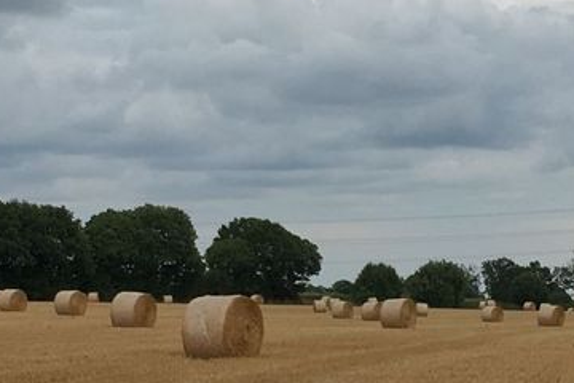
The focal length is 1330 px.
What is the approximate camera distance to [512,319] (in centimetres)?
7348

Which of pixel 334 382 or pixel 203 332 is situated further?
pixel 203 332

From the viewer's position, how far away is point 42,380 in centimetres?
2170

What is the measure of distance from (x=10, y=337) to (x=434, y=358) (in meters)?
13.1

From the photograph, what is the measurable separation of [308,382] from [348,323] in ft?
114

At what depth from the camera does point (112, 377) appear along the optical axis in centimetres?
2242

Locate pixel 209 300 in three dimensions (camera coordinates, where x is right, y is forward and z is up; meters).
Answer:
(-1.69, 29.05, -2.39)

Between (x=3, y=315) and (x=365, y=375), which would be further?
(x=3, y=315)

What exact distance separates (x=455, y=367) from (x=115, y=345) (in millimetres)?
9955

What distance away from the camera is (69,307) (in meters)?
56.6

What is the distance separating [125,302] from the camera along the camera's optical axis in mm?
44631

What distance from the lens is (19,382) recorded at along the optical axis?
69.9 ft

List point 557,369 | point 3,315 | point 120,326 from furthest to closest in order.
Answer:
point 3,315 → point 120,326 → point 557,369

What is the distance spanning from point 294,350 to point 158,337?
253 inches

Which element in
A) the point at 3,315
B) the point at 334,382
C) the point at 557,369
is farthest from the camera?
the point at 3,315

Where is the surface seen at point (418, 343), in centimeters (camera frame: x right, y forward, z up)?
(363, 3660, -420)

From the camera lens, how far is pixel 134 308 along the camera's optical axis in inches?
1736

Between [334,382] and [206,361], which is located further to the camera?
[206,361]

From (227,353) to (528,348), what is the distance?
33.1 feet

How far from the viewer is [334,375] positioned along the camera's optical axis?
23.5 meters

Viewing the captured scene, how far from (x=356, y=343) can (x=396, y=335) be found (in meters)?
6.52

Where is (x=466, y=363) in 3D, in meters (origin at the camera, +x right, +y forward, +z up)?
(3.69, 27.33, -3.53)

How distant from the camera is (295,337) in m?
39.0
